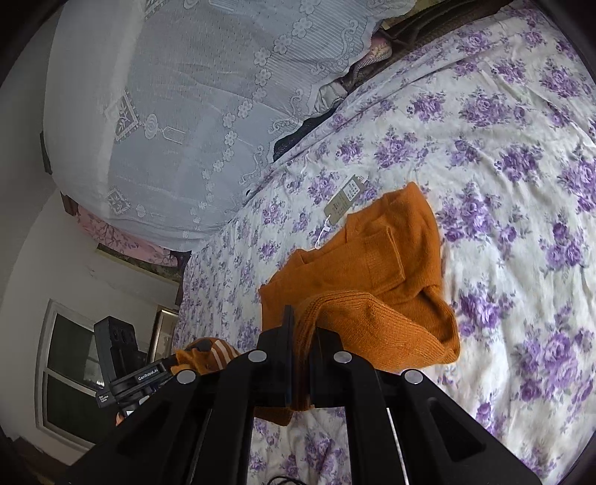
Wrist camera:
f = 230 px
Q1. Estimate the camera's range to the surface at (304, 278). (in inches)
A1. 13.6 inches.

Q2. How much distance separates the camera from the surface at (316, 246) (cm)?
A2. 38.0 centimetres.

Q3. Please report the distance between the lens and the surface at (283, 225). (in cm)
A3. 49.5 centimetres.

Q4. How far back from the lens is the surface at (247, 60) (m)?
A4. 0.383 metres.

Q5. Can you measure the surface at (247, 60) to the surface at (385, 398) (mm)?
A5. 612 millimetres.

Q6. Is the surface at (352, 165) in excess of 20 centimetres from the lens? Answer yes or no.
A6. Yes.

